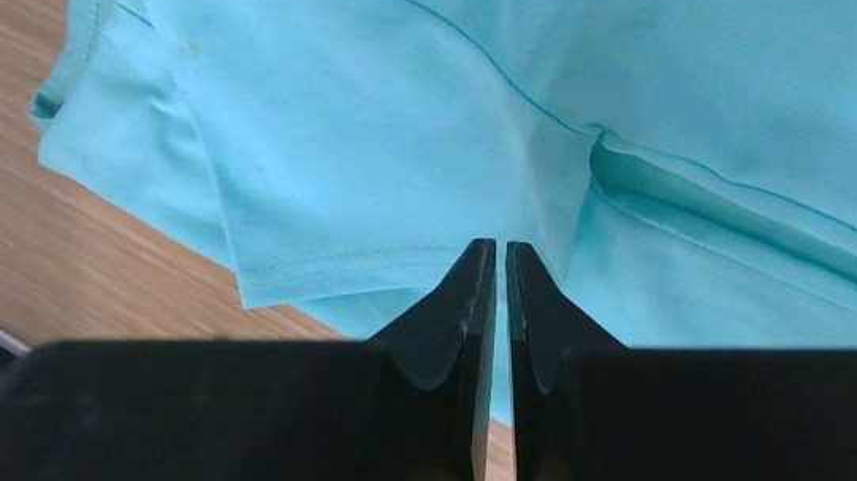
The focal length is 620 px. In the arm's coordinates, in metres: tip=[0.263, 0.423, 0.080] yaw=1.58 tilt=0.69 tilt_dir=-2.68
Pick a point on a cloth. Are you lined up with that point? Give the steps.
Cloth: pixel (685, 46)
Spot straight below the gripper: (553, 200)
Error right in the image ~ 0.034 m
Error up in the image ~ 0.047 m
Image right, in the arm's axes = (cos(yaw), sin(yaw)) = (cos(1.58), sin(1.58)) = (-0.009, 1.000)
Image up, in the arm's axes = (-sin(yaw), cos(yaw)) = (-1.000, -0.009)
Move = error right * image right + error up * image up = 0.034 * (-0.009, 1.000) + 0.047 * (-1.000, -0.009) = (-0.047, 0.034) m
Goal = tip + move = (0.263, 0.423) + (-0.047, 0.034) = (0.216, 0.457) m
Distance to move = sqrt((-0.047)**2 + 0.034**2) = 0.058 m
Lined up (within 0.02 m)? 0.058 >= 0.02, so no
